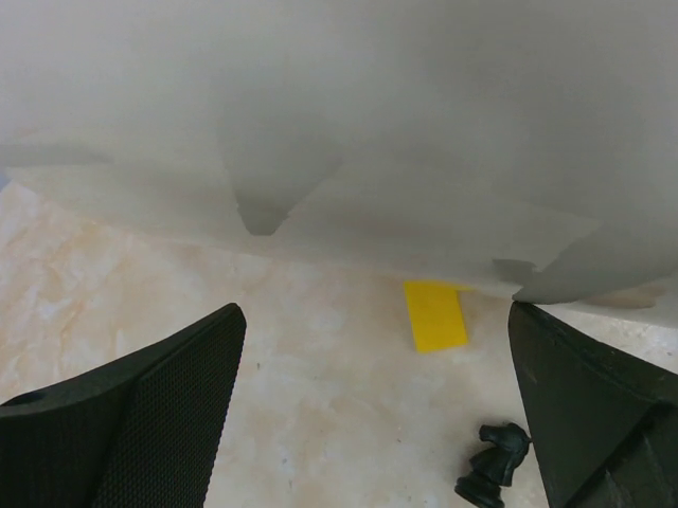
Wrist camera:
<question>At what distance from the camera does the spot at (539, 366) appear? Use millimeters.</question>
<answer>117</answer>
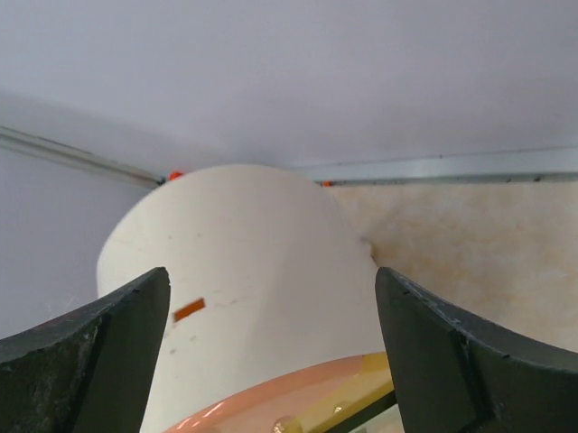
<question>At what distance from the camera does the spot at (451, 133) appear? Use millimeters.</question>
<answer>354</answer>
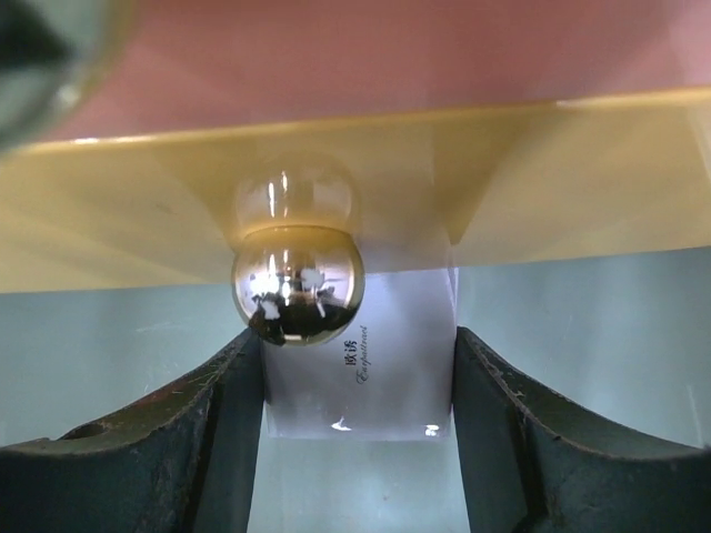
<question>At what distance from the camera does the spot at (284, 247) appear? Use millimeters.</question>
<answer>88</answer>
